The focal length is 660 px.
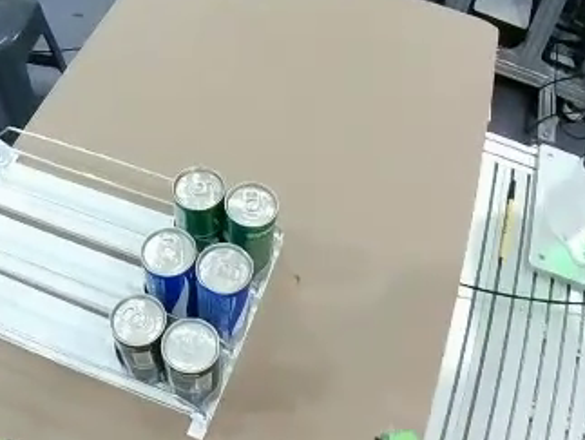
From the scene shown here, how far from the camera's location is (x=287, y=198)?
801 millimetres

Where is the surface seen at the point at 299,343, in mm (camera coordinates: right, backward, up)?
(9, -703, -134)

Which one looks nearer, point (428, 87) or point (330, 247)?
point (330, 247)

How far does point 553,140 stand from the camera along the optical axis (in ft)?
6.596

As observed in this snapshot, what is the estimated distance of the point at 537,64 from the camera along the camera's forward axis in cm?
208.1

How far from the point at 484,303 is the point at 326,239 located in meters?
0.292

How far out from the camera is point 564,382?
856mm

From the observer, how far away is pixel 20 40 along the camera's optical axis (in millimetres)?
1564

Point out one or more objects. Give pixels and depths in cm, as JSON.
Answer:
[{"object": "brown table", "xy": [345, 78], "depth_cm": 92.2}]

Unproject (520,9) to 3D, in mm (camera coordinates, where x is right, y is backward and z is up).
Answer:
(793, -2066, 712)

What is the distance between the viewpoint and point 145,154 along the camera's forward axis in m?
0.809

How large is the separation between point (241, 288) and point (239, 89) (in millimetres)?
395

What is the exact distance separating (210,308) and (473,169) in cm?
44.6

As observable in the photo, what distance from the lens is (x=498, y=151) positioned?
1.072m

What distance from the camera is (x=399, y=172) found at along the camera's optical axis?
0.844m

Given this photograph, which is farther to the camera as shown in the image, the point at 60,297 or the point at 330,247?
the point at 330,247

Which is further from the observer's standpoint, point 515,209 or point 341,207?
point 515,209

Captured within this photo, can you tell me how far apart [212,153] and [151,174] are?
3.33 inches
